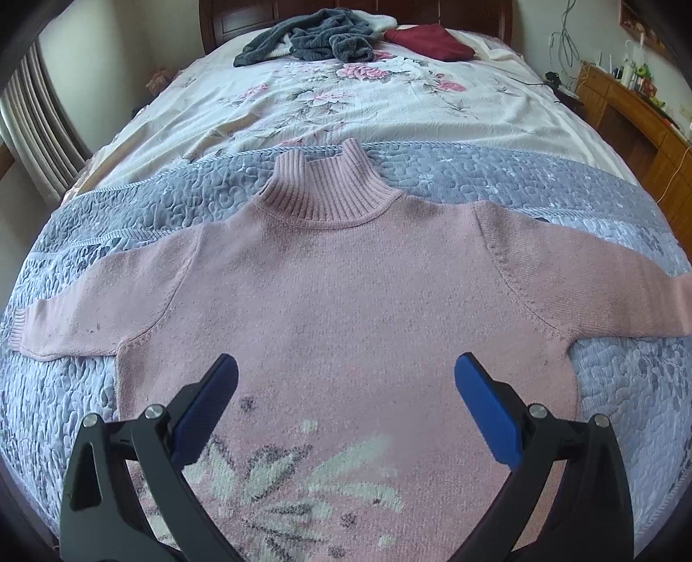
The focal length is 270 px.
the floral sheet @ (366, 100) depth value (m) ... 0.481
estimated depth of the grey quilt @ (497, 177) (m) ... 0.313
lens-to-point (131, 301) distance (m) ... 0.240
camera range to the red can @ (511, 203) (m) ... Not in the image
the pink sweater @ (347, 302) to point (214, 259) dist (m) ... 0.162
